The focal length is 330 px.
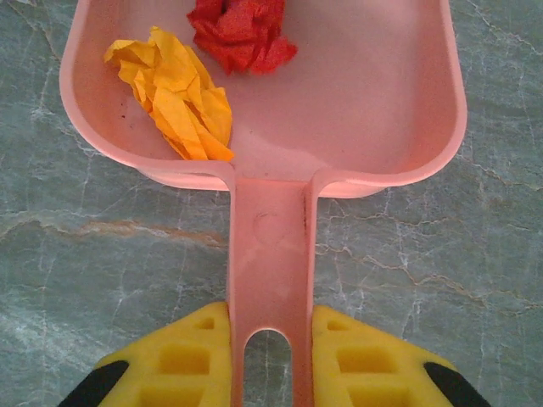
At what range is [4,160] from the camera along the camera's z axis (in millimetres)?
125

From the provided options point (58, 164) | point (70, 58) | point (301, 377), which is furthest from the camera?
point (58, 164)

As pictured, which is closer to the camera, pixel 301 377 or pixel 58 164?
pixel 301 377

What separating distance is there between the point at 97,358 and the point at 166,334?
0.07 metres

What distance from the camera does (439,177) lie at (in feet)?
0.47

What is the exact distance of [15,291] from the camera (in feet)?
0.39

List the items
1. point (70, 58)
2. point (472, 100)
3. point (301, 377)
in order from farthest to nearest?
point (472, 100) > point (70, 58) > point (301, 377)

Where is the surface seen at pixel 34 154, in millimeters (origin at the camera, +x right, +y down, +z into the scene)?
(-93, -18, 127)

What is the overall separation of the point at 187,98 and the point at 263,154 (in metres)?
0.04

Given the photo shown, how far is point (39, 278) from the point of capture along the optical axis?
4.73 inches

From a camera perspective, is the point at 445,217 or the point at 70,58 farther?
the point at 445,217

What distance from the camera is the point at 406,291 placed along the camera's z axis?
0.443 ft

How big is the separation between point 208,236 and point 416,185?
0.296 ft

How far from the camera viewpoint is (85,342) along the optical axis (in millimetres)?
119

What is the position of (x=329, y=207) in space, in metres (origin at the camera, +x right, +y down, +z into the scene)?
(0.022, 0.003, 0.137)

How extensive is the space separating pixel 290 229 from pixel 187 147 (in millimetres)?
51

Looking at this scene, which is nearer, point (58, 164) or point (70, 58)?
point (70, 58)

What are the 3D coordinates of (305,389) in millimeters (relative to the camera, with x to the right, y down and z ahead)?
(7, 46, 79)

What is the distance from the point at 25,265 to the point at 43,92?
0.07 m

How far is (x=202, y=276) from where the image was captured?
12.7 cm

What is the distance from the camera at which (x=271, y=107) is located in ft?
0.46

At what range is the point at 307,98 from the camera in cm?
14.4

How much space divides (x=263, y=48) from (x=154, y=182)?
0.07m
